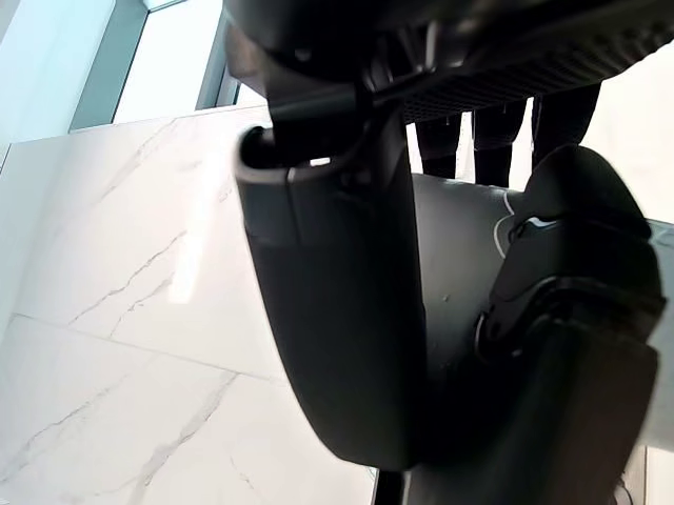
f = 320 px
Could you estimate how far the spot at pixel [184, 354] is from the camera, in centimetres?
57.8 cm

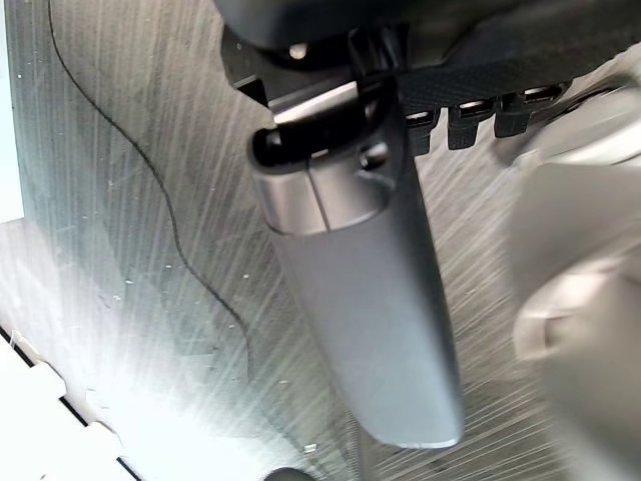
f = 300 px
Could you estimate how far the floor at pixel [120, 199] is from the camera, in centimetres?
92.8 cm

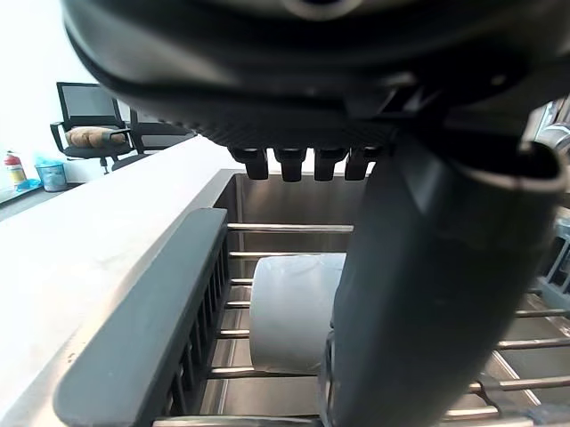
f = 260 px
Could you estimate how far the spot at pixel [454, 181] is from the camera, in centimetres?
4.5 cm

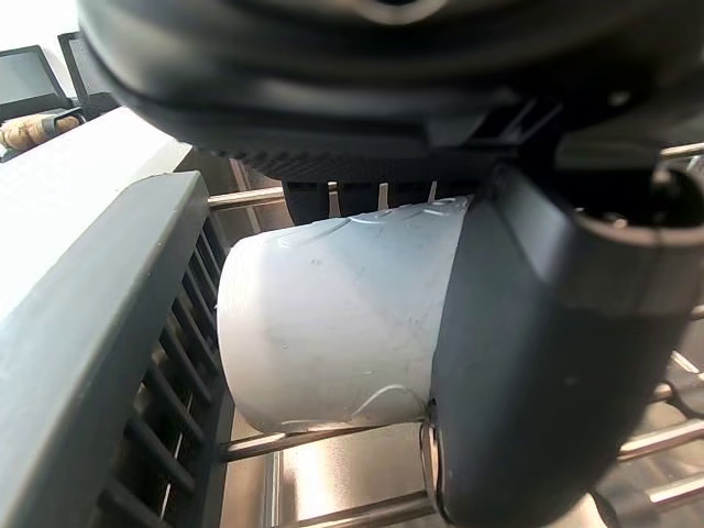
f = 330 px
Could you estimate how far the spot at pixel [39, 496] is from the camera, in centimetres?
6.4 cm

